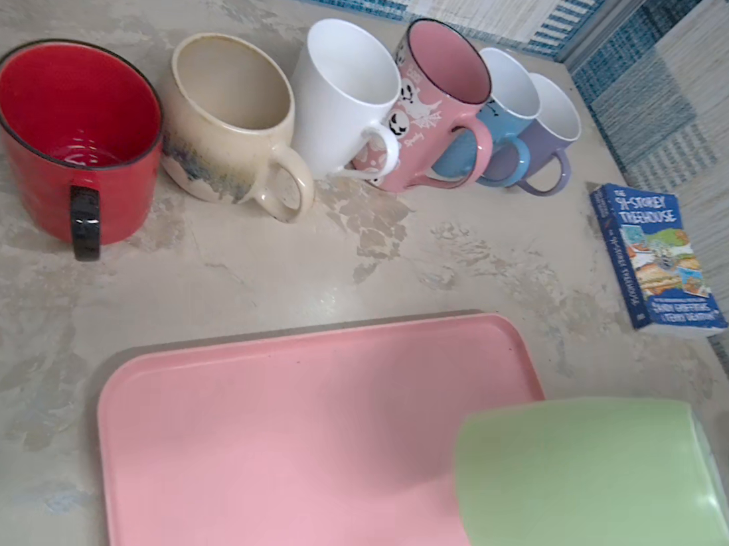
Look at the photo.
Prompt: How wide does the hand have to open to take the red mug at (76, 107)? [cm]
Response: 8.8 cm

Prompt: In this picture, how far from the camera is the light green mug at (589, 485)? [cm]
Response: 19.9 cm

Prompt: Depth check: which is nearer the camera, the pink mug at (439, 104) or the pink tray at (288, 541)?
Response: the pink tray

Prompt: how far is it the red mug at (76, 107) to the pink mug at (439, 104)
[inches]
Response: 10.5 in

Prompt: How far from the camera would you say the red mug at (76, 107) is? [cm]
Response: 29.9 cm

